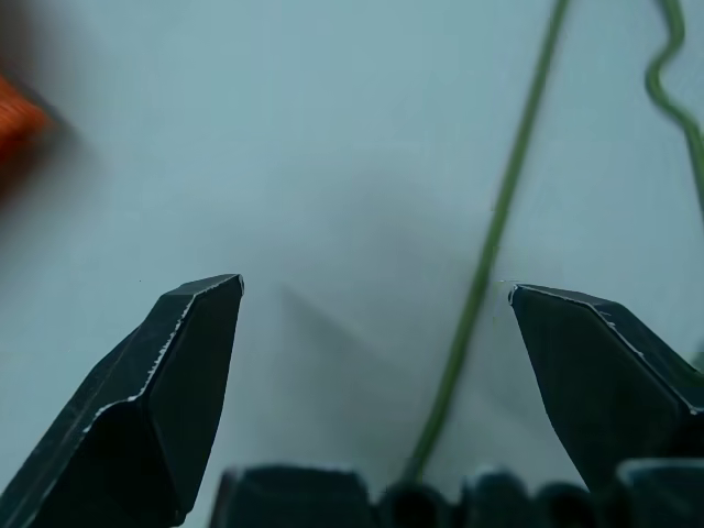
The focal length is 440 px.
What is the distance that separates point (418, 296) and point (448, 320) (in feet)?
0.037

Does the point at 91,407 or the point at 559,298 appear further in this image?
the point at 559,298

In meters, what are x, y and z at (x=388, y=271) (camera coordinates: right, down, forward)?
(0.013, 0.003, 0.136)

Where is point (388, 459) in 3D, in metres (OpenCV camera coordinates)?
(0.011, 0.053, 0.116)

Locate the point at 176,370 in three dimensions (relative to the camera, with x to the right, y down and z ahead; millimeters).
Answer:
(-25, 16, 64)

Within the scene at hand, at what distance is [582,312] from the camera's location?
0.246ft

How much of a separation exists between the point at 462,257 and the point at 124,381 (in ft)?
0.342

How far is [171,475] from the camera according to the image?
0.062 metres

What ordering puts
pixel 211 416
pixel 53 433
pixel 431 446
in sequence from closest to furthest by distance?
pixel 53 433 < pixel 211 416 < pixel 431 446

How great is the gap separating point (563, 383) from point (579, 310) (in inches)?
0.58

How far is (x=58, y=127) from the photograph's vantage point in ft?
0.460

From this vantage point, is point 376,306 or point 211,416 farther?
point 376,306

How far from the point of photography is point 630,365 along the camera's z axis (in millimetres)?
64

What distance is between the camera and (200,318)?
73 millimetres

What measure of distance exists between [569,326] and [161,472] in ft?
0.235

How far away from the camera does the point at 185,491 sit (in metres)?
0.066

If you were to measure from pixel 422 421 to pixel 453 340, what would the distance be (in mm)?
25

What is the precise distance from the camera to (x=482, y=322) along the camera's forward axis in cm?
13.1

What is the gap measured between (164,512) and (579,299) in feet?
0.250

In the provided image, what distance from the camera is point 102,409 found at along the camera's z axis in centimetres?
5.5

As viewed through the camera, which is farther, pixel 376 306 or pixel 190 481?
pixel 376 306

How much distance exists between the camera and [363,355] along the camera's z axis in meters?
0.127

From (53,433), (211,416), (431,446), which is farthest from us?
(431,446)
